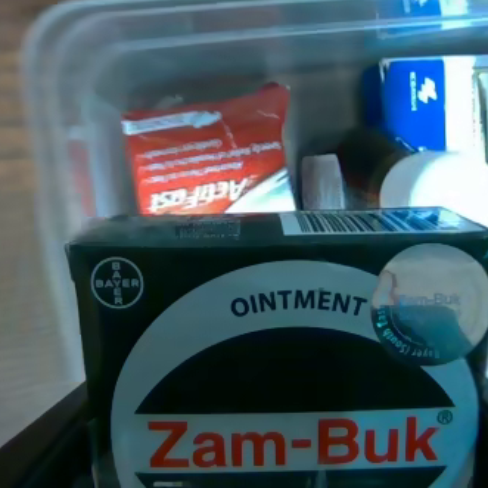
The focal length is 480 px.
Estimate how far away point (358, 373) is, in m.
0.068
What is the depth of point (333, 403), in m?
0.069
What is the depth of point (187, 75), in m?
0.221
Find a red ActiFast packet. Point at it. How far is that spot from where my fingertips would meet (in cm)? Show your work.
Where the fingertips would meet: pixel (269, 393), depth ≈ 9.5 cm
Red ActiFast packet: pixel (205, 146), depth ≈ 18.8 cm
Ahead = object depth - fingertip depth = 18.8 - 9.5 = 9.3 cm
Right of the fingertips ≈ -2.6 cm
Down from the fingertips ≈ -6.4 cm
Distance = √(ahead² + right² + down²) = √(9.3² + (-2.6)² + (-6.4)²) = 11.6 cm
